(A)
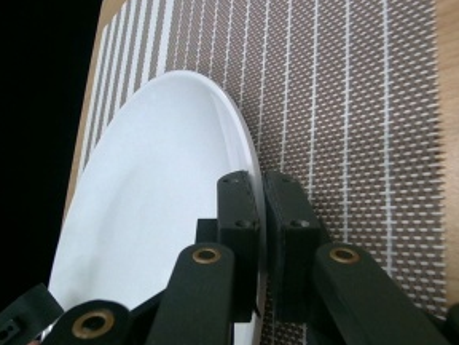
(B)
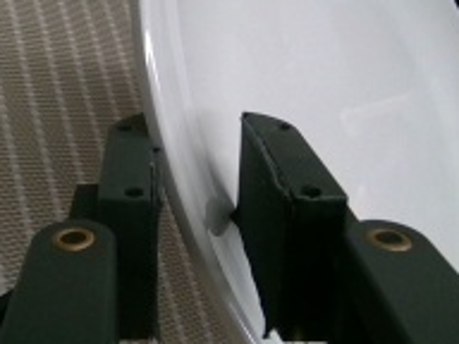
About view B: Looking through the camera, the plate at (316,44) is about 193 millimetres away.
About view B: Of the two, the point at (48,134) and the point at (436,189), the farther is the point at (436,189).
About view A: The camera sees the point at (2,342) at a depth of 183 millimetres.
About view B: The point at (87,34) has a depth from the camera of 219 millimetres.
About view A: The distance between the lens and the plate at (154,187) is 190 millimetres.
